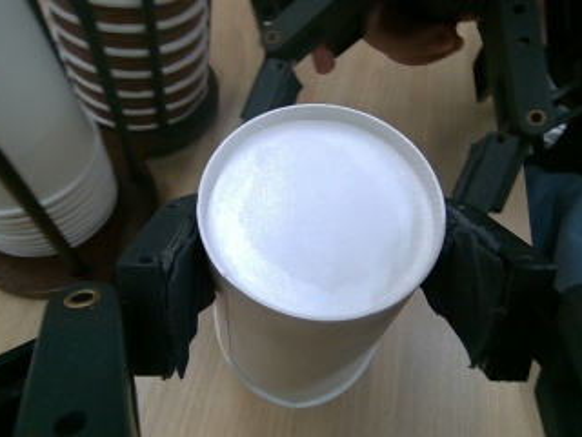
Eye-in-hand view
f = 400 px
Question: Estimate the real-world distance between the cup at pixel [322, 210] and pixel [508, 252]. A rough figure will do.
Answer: 0.03 m

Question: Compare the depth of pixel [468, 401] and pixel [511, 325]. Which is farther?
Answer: Pixel [468, 401]

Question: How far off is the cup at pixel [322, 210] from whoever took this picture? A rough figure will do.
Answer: 0.08 m

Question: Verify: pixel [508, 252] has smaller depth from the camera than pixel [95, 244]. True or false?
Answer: True

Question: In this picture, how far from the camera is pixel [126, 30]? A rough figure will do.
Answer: 0.19 m

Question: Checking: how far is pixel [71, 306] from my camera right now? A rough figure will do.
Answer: 0.06 m

